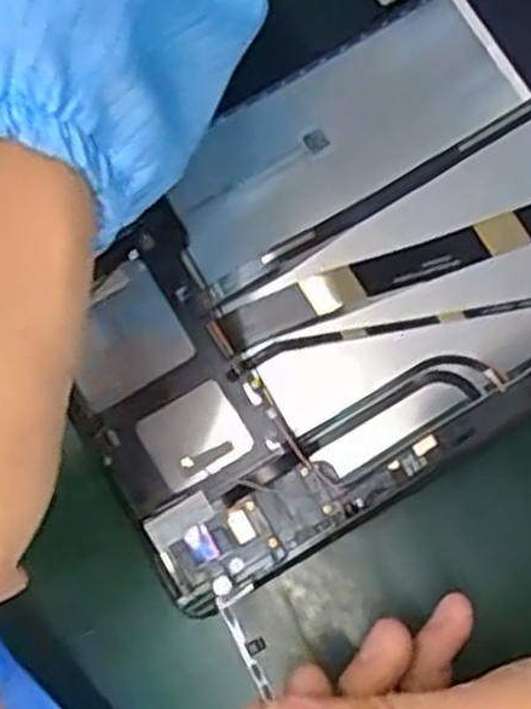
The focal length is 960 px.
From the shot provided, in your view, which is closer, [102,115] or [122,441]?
[102,115]

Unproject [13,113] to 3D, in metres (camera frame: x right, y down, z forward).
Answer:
(-0.061, -0.058, 0.245)

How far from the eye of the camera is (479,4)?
1.152ft

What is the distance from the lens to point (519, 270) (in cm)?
33.0

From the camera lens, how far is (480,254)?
0.332m

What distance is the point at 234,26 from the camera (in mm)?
303

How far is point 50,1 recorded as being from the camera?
0.249m

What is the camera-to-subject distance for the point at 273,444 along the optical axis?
1.061 feet

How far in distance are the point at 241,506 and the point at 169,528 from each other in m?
0.025

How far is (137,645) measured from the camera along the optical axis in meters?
0.343

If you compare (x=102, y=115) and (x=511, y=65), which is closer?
(x=102, y=115)

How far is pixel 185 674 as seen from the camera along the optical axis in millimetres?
347

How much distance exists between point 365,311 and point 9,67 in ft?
0.459

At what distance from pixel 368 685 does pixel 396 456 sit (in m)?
0.084

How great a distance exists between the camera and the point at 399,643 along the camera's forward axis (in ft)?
0.860

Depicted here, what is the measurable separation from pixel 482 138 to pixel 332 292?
0.259ft

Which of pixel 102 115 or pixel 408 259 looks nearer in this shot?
pixel 102 115

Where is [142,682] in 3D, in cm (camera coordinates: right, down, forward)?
(-4.3, 11.6, 33.8)

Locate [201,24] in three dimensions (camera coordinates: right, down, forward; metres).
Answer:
(-0.018, -0.096, 0.291)

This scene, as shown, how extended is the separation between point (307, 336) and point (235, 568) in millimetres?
82

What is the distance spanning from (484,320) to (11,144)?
166mm
